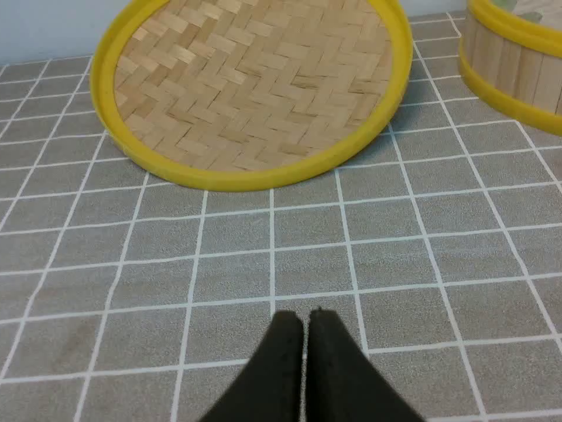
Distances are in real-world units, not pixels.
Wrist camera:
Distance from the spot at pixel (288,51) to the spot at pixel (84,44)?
approximately 26.1 cm

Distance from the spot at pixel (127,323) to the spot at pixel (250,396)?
approximately 23.5 cm

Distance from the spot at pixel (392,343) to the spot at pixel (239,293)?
approximately 9.1 cm

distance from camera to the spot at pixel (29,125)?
approximately 47.9 cm

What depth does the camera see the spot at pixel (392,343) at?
approximately 26.9 cm

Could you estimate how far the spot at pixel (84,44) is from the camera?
approximately 59.0 cm

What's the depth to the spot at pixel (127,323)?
approximately 29.8 cm

